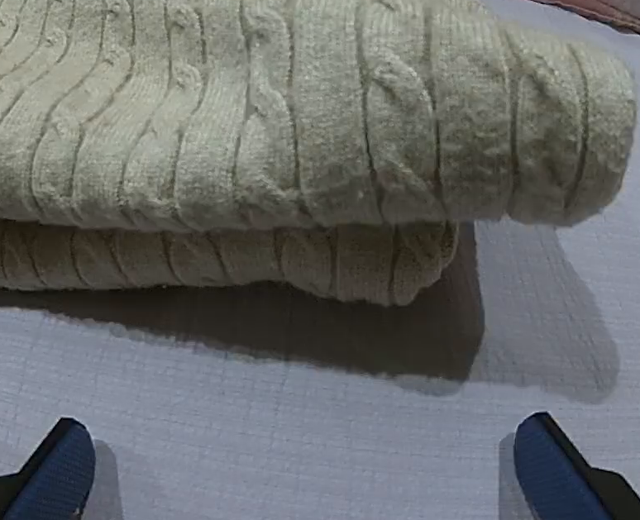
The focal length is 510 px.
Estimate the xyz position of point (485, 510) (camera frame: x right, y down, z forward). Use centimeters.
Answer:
(4.2, 6.3, 11.2)

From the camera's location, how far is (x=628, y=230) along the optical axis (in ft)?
0.536

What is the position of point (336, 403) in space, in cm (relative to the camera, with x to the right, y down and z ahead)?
(0.5, 3.7, 12.8)

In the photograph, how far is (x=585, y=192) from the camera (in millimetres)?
91

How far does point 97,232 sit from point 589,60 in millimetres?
124

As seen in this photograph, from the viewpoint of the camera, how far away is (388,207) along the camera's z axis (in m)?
0.098

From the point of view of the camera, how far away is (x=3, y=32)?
136mm

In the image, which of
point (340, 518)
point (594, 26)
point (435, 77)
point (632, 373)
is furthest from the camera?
point (594, 26)

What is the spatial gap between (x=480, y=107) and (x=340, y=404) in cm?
8.1

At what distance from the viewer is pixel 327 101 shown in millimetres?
94

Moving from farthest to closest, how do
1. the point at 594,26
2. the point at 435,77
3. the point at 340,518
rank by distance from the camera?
the point at 594,26 → the point at 340,518 → the point at 435,77

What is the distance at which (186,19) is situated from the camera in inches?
4.66

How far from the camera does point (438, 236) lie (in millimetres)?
115

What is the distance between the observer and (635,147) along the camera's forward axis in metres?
0.195

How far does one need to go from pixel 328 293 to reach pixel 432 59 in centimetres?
6.2

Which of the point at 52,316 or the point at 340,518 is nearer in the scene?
the point at 340,518

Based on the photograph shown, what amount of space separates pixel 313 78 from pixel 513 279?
3.60 inches

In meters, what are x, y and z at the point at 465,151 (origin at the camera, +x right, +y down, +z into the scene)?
(0.027, -0.020, 0.090)

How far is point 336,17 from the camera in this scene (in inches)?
3.81

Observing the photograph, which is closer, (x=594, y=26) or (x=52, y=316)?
(x=52, y=316)

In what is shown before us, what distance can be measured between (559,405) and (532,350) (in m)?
0.018

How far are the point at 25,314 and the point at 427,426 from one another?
12.4 centimetres
